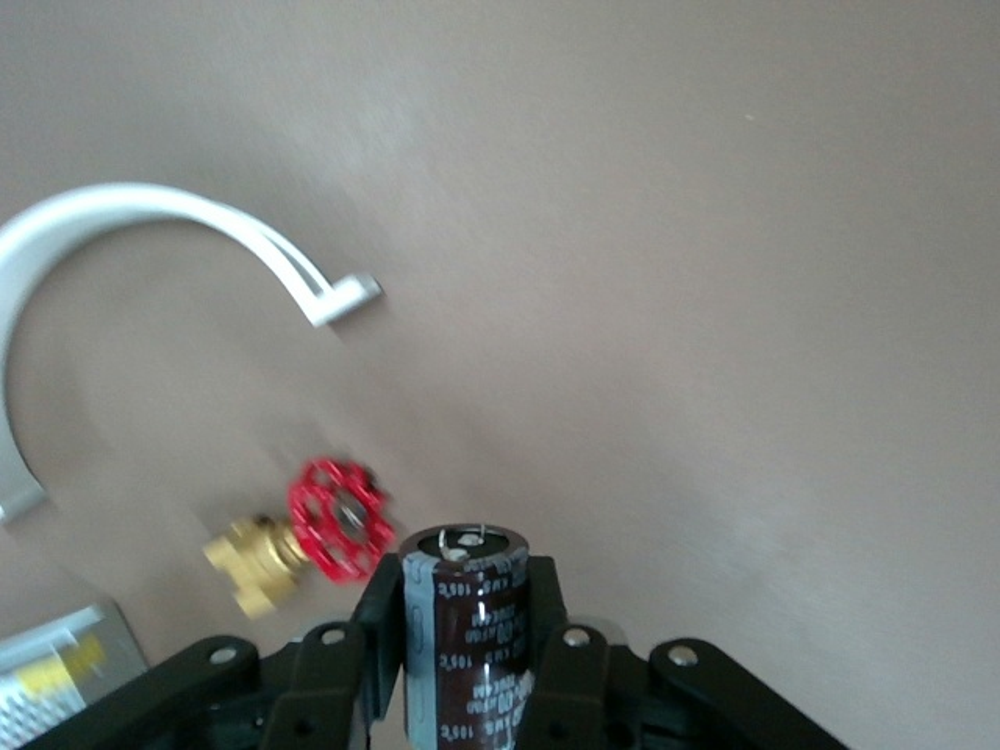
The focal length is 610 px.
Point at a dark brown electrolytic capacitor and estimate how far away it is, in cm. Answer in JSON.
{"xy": [466, 569], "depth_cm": 12.8}
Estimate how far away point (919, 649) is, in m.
0.286
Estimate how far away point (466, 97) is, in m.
0.251
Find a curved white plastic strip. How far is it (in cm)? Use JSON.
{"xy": [57, 225], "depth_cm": 23.2}
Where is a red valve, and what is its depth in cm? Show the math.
Pixel: (341, 530)
Edge pixels: (325, 458), (355, 579)
Size in the image = sqrt((355 - 325)^2 + (579 - 458)^2) = 125 px
Actual size ≈ 4.9 cm
Distance = focal length * actual size / size in the image = 610 * 4.9 / 125 = 23.9 cm
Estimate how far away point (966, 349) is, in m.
0.270
